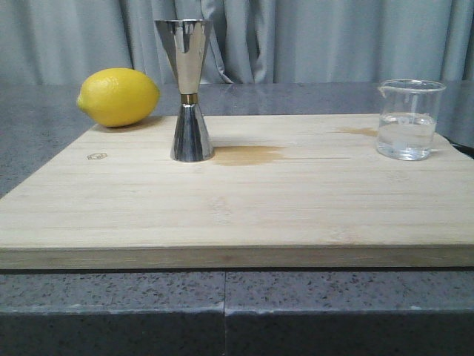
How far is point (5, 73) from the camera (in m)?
0.75
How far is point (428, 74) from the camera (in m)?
0.75
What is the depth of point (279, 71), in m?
0.78
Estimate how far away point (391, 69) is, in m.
0.77
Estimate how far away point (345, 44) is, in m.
0.73
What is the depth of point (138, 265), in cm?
20.7
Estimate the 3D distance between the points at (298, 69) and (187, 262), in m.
0.66
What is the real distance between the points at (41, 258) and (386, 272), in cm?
19.6
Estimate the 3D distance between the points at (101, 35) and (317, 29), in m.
0.44
